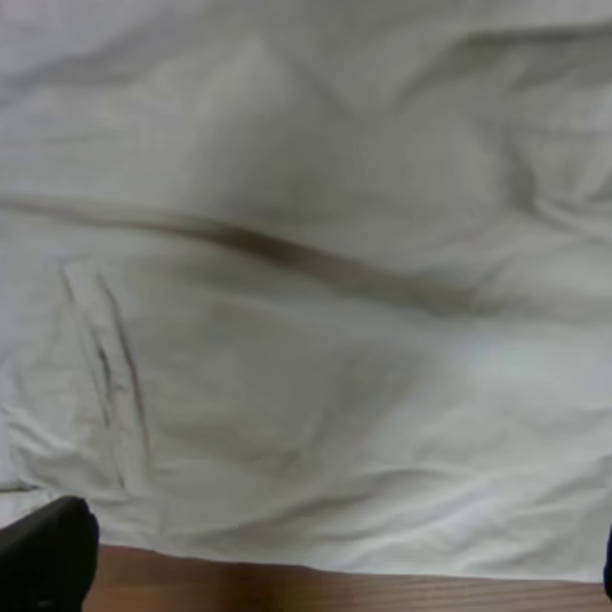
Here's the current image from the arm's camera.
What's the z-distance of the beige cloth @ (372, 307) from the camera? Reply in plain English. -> 28.1 centimetres, roughly.
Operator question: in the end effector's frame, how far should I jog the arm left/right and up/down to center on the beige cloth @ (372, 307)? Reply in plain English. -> In the gripper's frame, pointing the fingers straight at the beige cloth @ (372, 307) calls for a shift of 0.9 centimetres to the right and 4.4 centimetres down.
